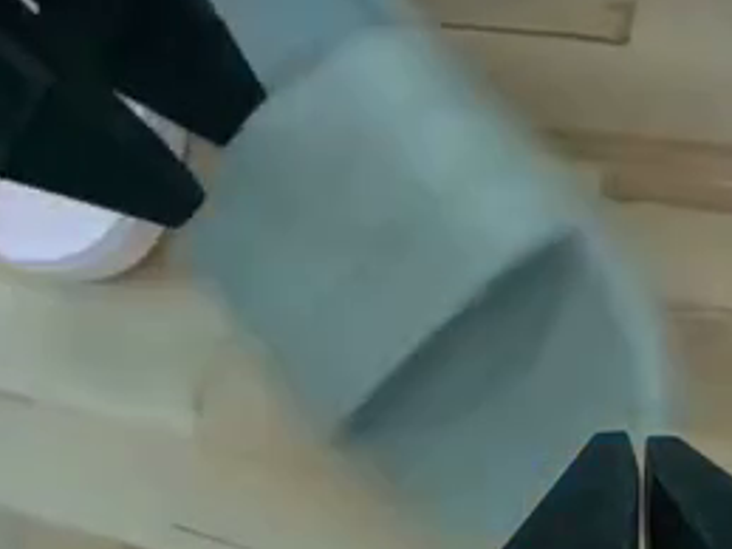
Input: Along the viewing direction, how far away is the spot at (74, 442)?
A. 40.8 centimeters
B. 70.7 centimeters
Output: A.
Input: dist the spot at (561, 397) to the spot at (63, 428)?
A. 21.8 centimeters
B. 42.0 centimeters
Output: A.
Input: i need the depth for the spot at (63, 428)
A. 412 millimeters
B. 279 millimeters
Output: A.
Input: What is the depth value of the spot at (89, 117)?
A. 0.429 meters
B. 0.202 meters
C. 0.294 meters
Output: B.
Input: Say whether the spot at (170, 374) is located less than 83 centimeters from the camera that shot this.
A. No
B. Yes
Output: B.
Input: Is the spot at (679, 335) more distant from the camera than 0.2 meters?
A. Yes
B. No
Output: A.
